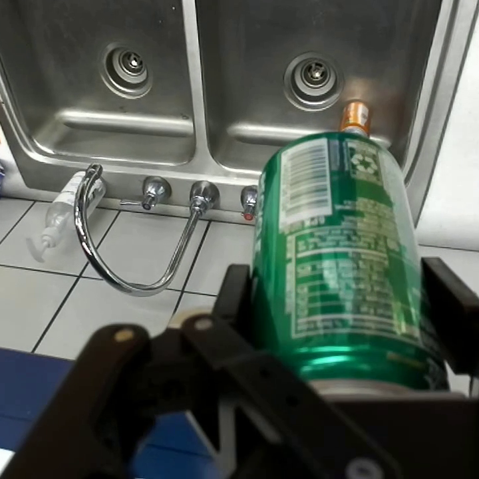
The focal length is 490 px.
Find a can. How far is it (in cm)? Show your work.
Position in the image: (338, 260)
Edge pixels: (253, 279), (418, 254)
Size in pixels = √((418 − 253)² + (279 − 254)²) = 167 px
True size ≈ 5.0 cm
Depth = focal length × true size ÷ size in pixels = 490 × 5.0 ÷ 167 = 14.7 cm
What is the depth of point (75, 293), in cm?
86.7
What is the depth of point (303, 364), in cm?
11.9
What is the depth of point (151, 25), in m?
0.895
